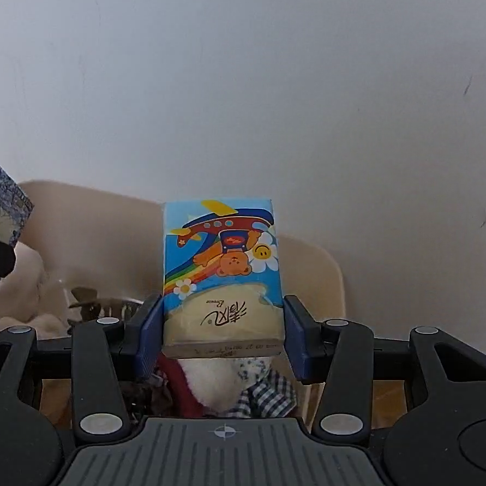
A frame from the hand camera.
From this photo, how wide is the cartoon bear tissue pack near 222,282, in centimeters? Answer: about 3.6 cm
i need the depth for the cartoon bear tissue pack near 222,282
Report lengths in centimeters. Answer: about 12.6 cm
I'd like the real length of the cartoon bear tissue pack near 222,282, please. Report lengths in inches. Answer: about 2.1 in
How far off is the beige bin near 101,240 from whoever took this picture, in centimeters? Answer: about 36.2 cm
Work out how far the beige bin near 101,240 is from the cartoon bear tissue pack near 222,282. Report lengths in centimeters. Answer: about 26.0 cm
